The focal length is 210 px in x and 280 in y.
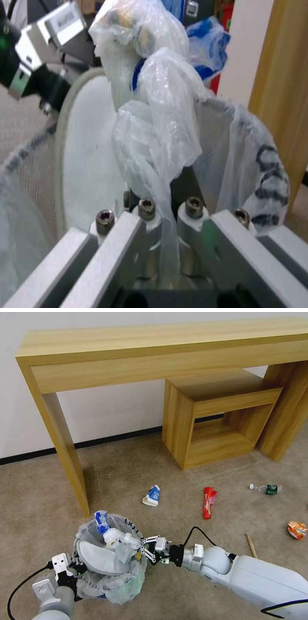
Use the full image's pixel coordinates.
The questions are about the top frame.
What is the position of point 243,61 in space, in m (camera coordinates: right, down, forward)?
(0.466, -0.366, 1.126)

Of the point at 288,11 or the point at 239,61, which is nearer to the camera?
the point at 288,11

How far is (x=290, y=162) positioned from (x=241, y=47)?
69.7 cm

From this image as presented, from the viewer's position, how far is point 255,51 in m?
1.058

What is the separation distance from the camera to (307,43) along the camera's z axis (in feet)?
1.458

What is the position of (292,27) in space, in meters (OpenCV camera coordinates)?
(0.248, -0.171, 0.391)

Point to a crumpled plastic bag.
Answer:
(154, 128)

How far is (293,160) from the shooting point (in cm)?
60.7

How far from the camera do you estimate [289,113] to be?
0.493m

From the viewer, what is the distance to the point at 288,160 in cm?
58.2

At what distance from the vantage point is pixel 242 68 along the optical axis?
44.59 inches

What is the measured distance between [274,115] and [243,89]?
29.47 inches

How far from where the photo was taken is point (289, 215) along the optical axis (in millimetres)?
711

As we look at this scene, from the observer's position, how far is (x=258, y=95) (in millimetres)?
426

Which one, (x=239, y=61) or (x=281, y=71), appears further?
(x=239, y=61)

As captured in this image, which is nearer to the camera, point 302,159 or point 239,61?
point 302,159

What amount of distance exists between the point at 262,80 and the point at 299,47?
9.4 cm

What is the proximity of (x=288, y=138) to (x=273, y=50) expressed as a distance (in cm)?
21.3
